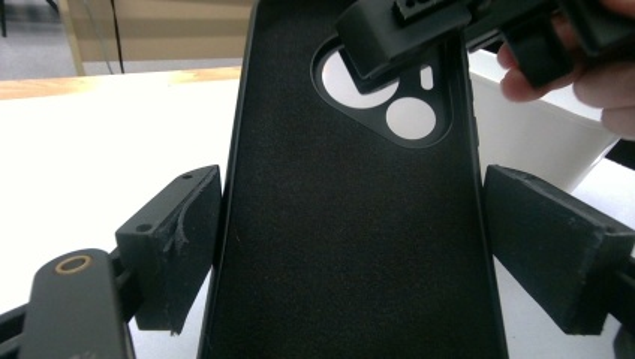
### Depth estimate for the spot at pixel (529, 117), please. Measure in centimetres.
The spot at pixel (529, 117) sits about 21.6 cm away.

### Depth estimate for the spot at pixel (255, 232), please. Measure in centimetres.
The spot at pixel (255, 232) sits about 8.5 cm away.

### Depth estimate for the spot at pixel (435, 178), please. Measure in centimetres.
The spot at pixel (435, 178) sits about 9.1 cm away.

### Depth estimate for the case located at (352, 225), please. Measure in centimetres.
The case located at (352, 225) sits about 8.6 cm away.

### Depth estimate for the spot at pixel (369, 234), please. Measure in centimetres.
The spot at pixel (369, 234) sits about 8.5 cm away.

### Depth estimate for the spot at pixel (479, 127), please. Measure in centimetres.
The spot at pixel (479, 127) sits about 24.7 cm away.

